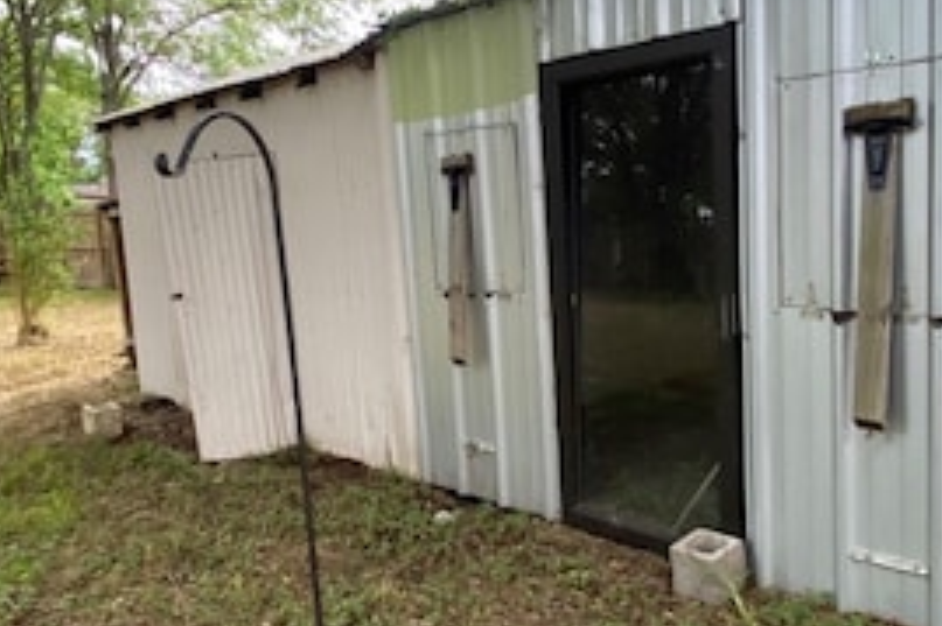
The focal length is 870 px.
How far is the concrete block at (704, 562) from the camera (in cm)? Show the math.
Edges: (669, 566), (748, 566)
Actual size ≈ 26.8 cm
Size in the image = 748 - 669 = 79 px
Distance from the camera = focal length * actual size / size in the image = 870 * 26.8 / 79 = 295.1 cm
